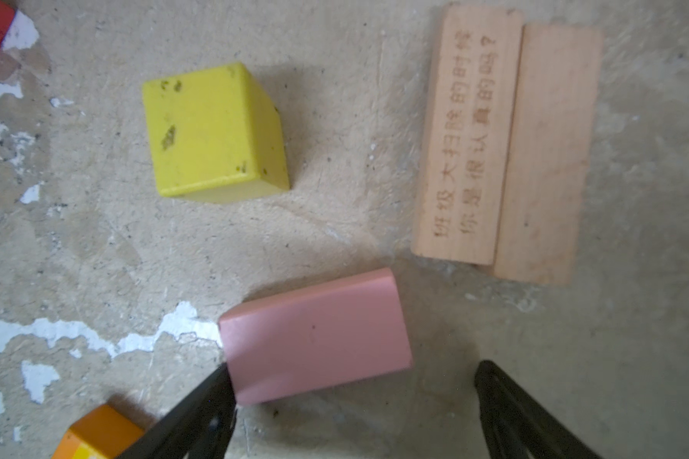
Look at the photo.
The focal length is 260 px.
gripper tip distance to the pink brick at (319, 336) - 0.9 in.
